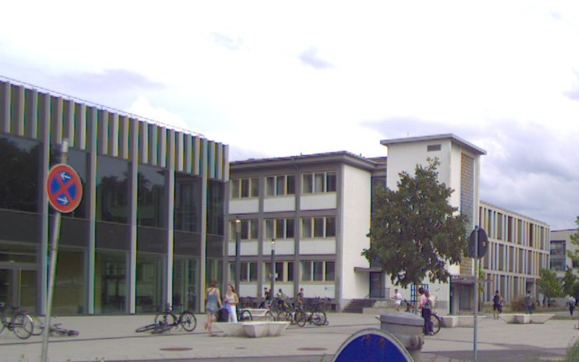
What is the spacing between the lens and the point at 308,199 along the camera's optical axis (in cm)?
5484

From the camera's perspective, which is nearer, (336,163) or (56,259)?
(336,163)

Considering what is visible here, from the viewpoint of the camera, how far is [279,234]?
56038 millimetres

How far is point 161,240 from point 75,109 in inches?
312

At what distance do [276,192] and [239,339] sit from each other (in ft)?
124

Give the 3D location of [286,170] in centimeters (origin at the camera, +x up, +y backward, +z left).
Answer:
(74, -5834, 9)

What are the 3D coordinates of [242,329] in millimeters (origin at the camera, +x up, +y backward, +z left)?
(-4398, -22444, 1448)

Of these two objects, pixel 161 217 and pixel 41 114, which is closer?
pixel 41 114

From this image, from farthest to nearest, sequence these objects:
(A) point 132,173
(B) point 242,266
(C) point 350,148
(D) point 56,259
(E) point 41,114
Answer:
1. (D) point 56,259
2. (B) point 242,266
3. (C) point 350,148
4. (A) point 132,173
5. (E) point 41,114

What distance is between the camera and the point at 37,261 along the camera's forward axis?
1412 inches

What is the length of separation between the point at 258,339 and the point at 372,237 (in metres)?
6.24

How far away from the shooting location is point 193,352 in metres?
16.3

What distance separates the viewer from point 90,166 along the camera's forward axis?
38.3 m

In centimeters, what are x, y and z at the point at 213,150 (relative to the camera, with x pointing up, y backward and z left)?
(169, -4568, 436)

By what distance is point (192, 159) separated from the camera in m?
44.0

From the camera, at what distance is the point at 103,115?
39.3m

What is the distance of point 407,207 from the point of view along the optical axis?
24308 millimetres

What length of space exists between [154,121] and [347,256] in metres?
18.1

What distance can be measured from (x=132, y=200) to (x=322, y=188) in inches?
693

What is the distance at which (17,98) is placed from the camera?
117ft

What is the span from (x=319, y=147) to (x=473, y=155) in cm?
1300

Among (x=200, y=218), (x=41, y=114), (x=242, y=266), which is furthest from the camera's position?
(x=242, y=266)

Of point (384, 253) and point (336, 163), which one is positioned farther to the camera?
point (336, 163)
